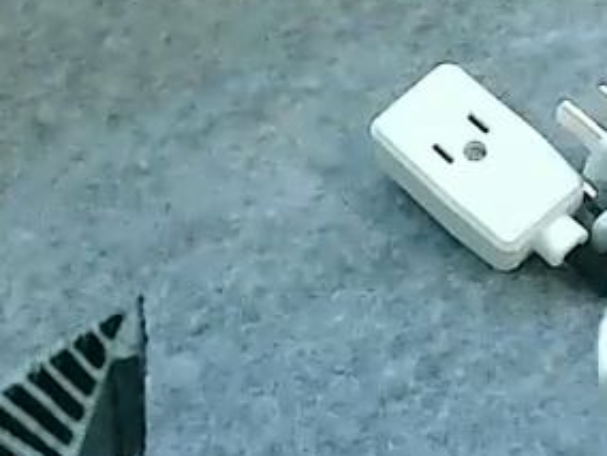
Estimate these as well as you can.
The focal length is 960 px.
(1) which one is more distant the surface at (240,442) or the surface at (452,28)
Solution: That would be the surface at (452,28).
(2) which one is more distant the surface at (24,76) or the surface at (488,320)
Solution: That would be the surface at (24,76).
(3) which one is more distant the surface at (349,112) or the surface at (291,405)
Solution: That would be the surface at (349,112).
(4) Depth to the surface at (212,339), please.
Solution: Estimated at 24.4 cm.
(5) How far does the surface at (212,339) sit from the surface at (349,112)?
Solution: I get 7.5 cm.
